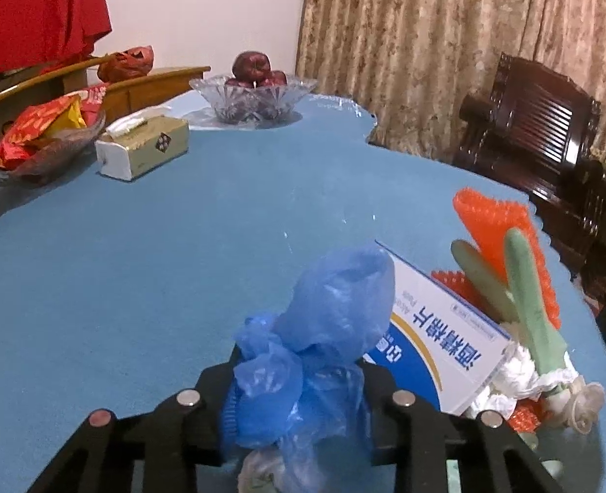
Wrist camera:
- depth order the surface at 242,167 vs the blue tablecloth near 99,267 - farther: surface at 242,167
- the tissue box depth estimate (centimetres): 34.0
